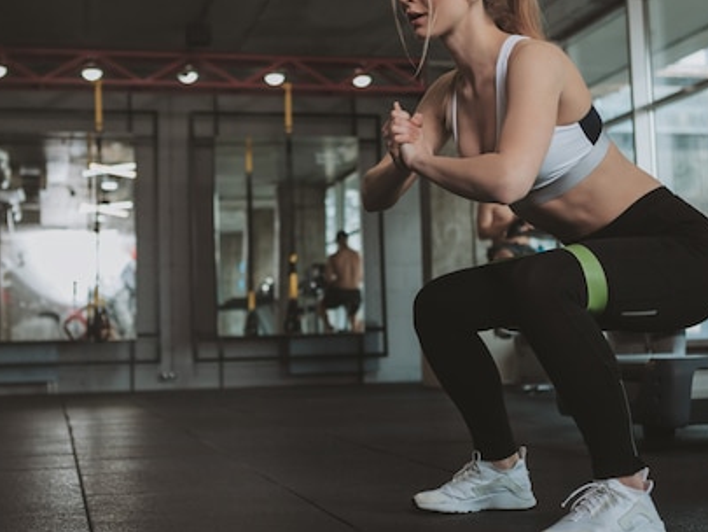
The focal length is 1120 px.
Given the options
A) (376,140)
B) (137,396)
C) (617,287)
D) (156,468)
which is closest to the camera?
(617,287)

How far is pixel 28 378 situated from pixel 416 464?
7.72m

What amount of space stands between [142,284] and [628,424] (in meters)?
9.39

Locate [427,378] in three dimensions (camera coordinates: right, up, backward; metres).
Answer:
(0.67, -1.03, -10.38)

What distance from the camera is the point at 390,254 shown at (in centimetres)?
1161

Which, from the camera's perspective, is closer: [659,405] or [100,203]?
[659,405]

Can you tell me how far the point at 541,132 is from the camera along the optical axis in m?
2.00

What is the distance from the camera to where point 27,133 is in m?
10.2

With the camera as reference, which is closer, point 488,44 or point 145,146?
point 488,44

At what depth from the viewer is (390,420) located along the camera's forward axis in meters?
5.80

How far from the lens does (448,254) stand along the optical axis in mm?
10636

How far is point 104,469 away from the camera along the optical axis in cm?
366

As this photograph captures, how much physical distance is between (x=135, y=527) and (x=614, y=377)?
3.43ft

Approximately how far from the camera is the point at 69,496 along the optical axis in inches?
117

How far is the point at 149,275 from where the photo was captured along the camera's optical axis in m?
11.0

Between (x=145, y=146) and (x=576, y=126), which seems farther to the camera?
(x=145, y=146)

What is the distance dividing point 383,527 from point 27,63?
9.20 metres

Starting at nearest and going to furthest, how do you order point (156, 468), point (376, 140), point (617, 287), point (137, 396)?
1. point (617, 287)
2. point (156, 468)
3. point (137, 396)
4. point (376, 140)

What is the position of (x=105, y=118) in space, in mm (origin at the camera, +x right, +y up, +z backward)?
(-2455, 1460, -11022)

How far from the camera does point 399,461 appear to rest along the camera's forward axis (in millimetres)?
3713

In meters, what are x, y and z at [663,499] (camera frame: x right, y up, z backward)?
(0.72, -0.54, -2.64)

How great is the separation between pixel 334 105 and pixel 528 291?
975cm

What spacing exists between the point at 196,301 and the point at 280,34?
2.73 meters
